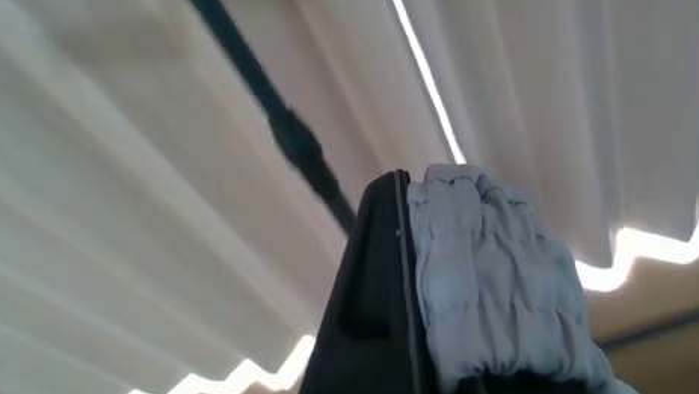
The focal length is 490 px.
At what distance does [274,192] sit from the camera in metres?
0.900

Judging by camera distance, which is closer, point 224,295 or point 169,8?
point 169,8

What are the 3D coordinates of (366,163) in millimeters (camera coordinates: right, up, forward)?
(31, 57, 870)

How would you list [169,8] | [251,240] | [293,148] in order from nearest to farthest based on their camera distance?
[293,148] < [169,8] < [251,240]

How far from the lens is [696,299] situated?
0.999 metres

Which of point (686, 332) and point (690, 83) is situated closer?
point (690, 83)

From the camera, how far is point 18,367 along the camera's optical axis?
4.005 ft

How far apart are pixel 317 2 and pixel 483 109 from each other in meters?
0.309

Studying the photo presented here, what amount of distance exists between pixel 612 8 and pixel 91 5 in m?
0.686

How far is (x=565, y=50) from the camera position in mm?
710

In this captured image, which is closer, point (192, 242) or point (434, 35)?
point (434, 35)

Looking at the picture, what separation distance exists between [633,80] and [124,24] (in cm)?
75.3

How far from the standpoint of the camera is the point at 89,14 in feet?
2.066

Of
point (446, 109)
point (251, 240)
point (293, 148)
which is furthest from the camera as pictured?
point (251, 240)

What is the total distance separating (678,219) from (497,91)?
1.872ft

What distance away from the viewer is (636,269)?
1.091 m

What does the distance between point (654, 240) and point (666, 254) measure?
0.042m

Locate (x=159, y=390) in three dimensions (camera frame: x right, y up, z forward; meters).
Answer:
(-0.522, -0.535, 1.382)

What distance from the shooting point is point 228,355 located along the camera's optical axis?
4.162 ft

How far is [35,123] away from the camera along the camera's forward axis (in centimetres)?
75.2

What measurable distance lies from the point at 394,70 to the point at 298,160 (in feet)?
1.050

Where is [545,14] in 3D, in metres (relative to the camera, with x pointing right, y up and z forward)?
(0.271, 0.251, 0.672)

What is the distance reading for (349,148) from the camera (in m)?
0.835
